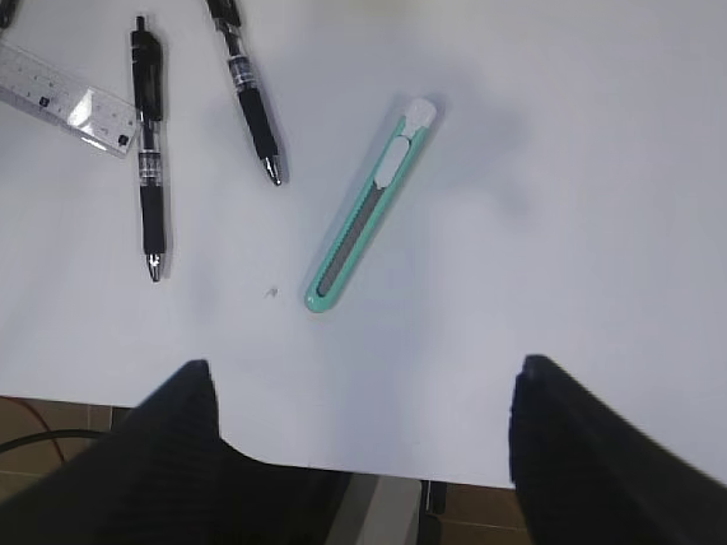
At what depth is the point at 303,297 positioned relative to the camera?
1.148 ft

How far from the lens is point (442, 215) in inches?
13.19

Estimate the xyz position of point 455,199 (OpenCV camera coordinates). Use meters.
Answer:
(0.049, -0.039, 0.333)

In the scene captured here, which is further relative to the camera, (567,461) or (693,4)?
(693,4)

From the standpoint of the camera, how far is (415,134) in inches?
12.71

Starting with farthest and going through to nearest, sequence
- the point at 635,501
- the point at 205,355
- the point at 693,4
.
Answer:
the point at 205,355, the point at 693,4, the point at 635,501

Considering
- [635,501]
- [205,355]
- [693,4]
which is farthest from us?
[205,355]

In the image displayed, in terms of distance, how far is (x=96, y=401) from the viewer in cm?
37.5

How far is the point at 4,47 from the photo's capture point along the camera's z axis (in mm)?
364

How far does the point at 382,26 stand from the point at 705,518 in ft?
1.013

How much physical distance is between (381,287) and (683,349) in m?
0.158

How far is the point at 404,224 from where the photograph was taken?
0.339 metres

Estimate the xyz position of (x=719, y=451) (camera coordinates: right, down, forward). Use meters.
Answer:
(0.181, 0.091, 0.323)

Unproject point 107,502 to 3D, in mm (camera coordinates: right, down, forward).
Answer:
(-30, 27, 74)

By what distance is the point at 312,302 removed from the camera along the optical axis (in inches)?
13.44

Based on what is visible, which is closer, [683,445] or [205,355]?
[683,445]

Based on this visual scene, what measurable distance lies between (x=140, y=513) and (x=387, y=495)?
841 millimetres

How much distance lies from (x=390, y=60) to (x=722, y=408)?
24.8 centimetres

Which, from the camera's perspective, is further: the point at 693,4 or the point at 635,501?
the point at 693,4

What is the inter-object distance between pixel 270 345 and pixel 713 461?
23.9 cm

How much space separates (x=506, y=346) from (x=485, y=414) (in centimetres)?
3.8

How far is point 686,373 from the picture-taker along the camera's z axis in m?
0.323

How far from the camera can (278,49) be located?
1.122 feet
